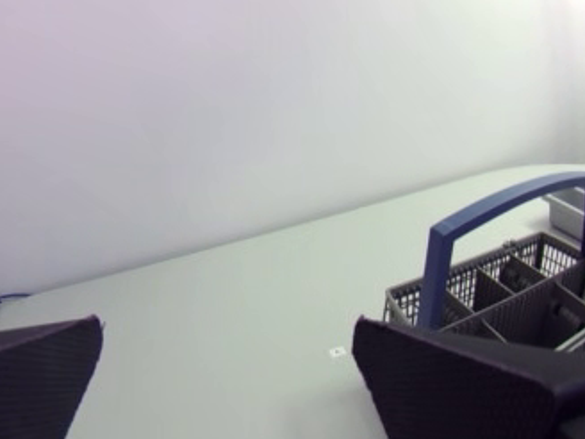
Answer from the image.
Depth-wise, which is further back, point (x=434, y=16) or point (x=164, y=336)?
Answer: point (x=434, y=16)
In terms of depth, which comes first from the camera: point (x=147, y=364) or point (x=430, y=265)?
Answer: point (x=430, y=265)
Using depth, how far is point (x=147, y=364) from point (x=486, y=175)?
Answer: about 0.844 m
Give the depth of point (x=486, y=175) relative to the camera.
Answer: about 0.908 m
Compute the depth of point (x=332, y=16) in camera coordinates.
Answer: about 0.702 m
what depth is point (x=79, y=314) at
Answer: about 0.594 m
Please compute the straight-line distance between point (x=434, y=16) and point (x=332, y=16).
Answer: about 0.250 m
